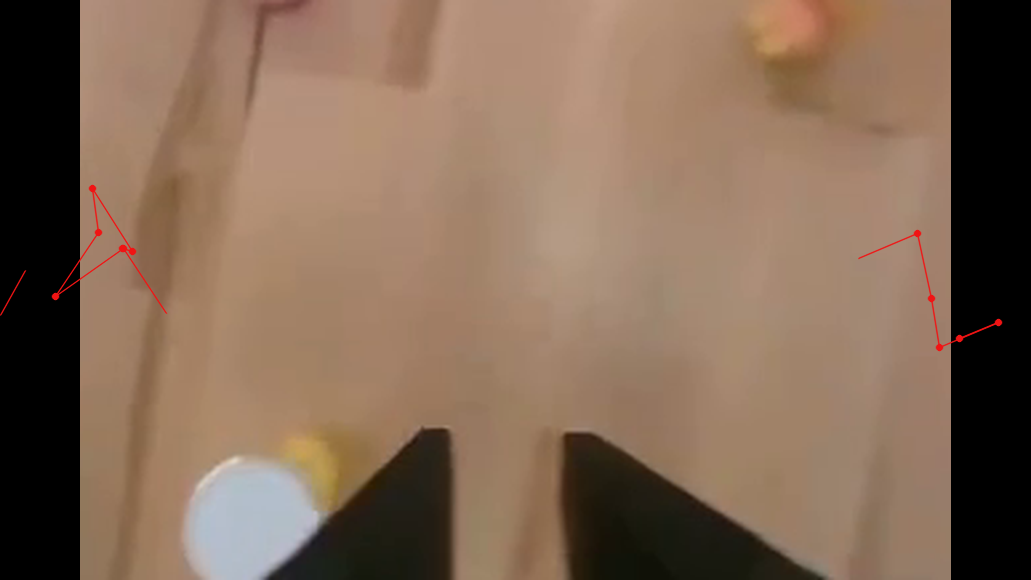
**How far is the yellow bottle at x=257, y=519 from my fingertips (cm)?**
7.2

